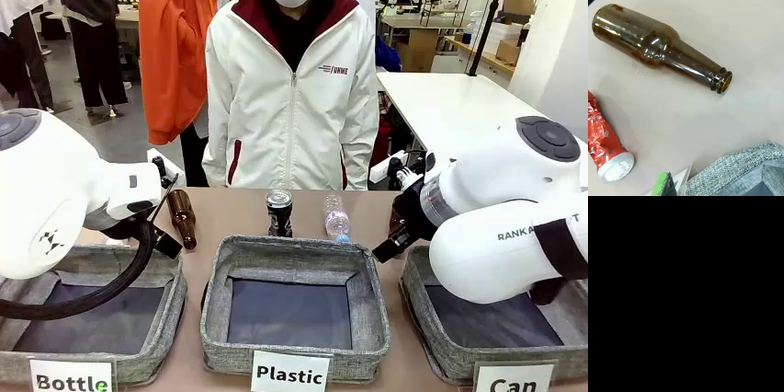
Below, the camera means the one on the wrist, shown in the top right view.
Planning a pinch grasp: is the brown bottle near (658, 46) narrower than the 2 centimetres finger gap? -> no
